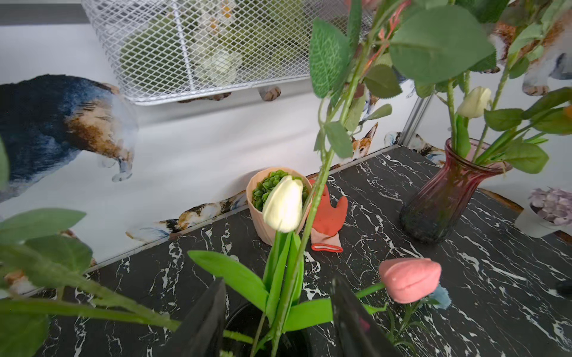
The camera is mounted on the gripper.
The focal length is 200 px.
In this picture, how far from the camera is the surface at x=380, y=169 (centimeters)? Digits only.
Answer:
65.4
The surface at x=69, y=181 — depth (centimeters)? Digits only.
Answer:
32.0
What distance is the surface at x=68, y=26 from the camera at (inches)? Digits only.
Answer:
9.3
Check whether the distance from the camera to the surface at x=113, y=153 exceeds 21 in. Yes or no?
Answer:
no
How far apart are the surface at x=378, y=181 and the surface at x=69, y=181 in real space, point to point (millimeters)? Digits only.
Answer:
701
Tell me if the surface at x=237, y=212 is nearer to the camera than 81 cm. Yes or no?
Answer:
yes
